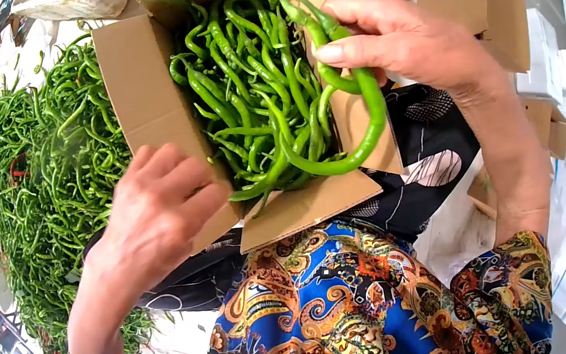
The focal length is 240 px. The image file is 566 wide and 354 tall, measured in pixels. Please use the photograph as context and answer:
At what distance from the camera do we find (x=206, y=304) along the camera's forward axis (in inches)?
14.30

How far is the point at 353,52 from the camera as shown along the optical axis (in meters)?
0.140

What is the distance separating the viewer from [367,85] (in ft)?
0.544

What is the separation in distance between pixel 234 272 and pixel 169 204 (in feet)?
0.832

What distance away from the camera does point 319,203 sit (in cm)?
29.2

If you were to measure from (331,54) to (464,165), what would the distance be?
25.3cm

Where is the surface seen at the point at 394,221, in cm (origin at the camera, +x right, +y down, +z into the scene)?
(18.3, 7.4, 36.7)

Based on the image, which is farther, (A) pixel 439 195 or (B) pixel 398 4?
(A) pixel 439 195

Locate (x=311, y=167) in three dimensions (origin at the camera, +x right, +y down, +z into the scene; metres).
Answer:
(0.023, -0.008, 0.194)

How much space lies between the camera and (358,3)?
0.126 meters

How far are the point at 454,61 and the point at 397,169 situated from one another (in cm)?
16.4

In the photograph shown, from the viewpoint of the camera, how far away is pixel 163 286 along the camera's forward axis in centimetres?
29.8

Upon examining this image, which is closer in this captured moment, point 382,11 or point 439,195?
point 382,11

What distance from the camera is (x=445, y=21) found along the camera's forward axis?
10.1 cm

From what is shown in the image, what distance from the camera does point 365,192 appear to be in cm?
26.5

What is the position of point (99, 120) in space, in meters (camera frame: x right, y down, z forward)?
(-0.451, -0.138, 0.462)

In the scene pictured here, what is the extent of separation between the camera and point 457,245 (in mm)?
770

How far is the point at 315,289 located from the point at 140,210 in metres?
0.200

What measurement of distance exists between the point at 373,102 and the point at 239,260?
31.6cm

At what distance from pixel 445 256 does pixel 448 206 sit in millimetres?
207
